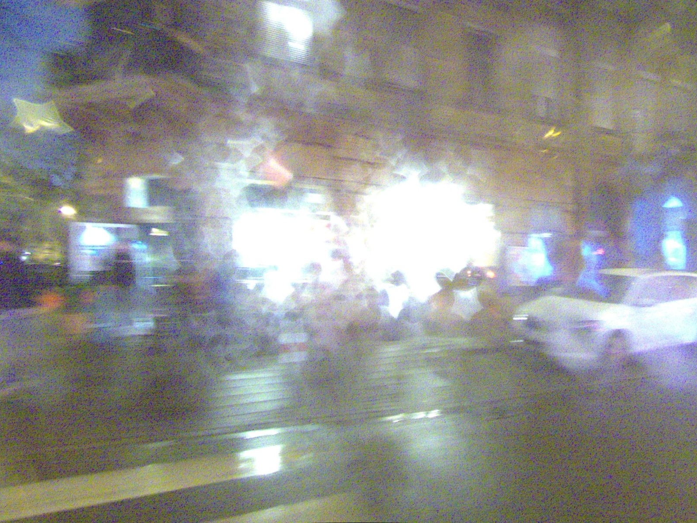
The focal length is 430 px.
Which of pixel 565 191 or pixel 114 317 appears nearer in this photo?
pixel 114 317

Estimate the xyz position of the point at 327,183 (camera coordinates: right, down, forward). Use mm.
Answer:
(-445, -1627, 9337)

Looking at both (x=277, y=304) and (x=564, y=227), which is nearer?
(x=277, y=304)

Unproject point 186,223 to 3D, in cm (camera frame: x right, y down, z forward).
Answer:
(-314, -70, 846)

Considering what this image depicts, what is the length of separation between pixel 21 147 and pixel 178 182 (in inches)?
1301

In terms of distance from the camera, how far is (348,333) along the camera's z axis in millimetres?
8802

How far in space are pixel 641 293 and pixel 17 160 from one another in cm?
3717

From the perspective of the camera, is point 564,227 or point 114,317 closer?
point 114,317

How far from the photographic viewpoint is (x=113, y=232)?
9132mm

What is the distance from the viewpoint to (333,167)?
943 centimetres

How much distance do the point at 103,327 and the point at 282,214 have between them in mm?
4230

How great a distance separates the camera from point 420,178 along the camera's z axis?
5490 mm

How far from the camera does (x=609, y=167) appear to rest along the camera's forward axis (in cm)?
1306

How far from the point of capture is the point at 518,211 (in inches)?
460

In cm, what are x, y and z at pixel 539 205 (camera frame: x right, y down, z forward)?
(553, -155, 1221)

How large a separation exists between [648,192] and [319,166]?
1167cm

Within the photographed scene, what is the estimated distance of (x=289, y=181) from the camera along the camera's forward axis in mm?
9027

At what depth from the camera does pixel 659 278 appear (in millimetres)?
6966

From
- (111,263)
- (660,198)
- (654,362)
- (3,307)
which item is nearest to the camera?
(3,307)

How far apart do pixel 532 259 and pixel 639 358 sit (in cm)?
500

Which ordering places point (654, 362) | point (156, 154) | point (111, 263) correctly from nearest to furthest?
point (654, 362), point (111, 263), point (156, 154)

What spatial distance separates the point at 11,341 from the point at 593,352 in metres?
7.55

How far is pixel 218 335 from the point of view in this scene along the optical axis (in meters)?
6.89
